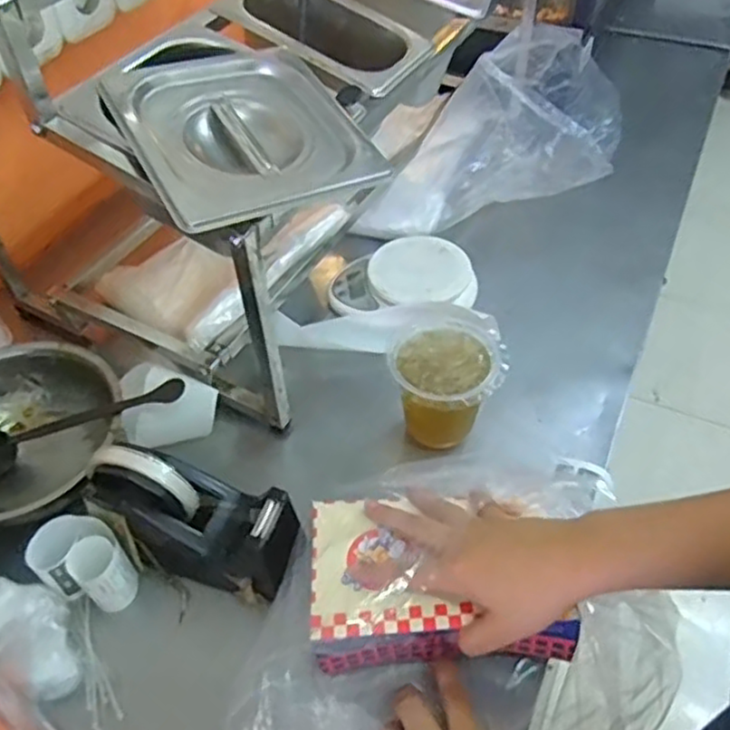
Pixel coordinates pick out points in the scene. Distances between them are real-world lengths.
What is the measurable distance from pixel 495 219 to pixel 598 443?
11.93 inches

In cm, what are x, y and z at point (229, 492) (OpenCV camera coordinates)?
(-10.6, 10.0, 54.6)

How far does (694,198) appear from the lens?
7.139 ft

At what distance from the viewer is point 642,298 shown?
2.471 feet

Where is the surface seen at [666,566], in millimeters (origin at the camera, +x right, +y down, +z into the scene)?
(170, 114, 393)

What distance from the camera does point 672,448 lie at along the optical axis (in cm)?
154.3

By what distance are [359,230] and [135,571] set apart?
0.46 metres

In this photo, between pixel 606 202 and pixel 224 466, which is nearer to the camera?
pixel 224 466

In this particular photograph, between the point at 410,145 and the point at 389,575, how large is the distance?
0.56 m

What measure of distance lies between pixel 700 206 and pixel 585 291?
1.66 m

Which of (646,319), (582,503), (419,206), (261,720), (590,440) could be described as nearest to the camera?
(261,720)

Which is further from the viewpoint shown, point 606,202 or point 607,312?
point 606,202

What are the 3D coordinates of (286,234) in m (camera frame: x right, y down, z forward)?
(-0.076, -0.127, 0.672)

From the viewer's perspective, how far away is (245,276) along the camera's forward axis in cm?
49.9

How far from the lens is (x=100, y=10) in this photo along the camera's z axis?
728 millimetres

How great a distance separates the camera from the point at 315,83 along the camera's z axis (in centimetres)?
55.8

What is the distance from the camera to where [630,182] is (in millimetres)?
849

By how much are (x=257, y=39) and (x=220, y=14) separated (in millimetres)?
44

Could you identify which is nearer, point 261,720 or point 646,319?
point 261,720

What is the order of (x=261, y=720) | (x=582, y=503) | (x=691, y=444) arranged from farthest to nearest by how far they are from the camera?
(x=691, y=444) > (x=582, y=503) > (x=261, y=720)

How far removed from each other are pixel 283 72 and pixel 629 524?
42.1 cm

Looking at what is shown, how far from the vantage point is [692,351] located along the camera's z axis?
1.78 m

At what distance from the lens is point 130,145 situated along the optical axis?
1.587 ft
